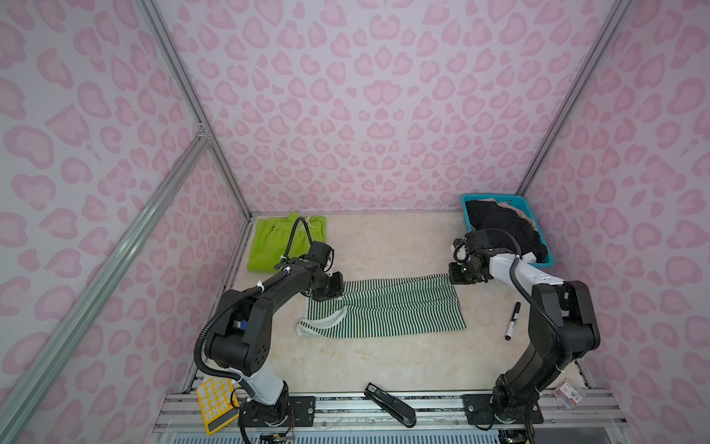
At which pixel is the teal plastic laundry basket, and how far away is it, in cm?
(520, 204), 113.2 cm
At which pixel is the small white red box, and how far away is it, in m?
(565, 395), 0.753 m
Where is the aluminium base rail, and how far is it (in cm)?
(598, 419), 73.5 cm
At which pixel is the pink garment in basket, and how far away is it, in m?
(504, 204), 1.147 m
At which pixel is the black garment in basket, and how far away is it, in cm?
(527, 241), 99.3 cm
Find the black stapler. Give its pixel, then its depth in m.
(401, 411), 0.698 m
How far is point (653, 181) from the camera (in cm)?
66.8
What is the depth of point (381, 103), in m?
0.92
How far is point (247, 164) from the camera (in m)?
1.07
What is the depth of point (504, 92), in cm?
88.4
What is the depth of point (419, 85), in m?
0.87
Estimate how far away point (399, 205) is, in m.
1.24
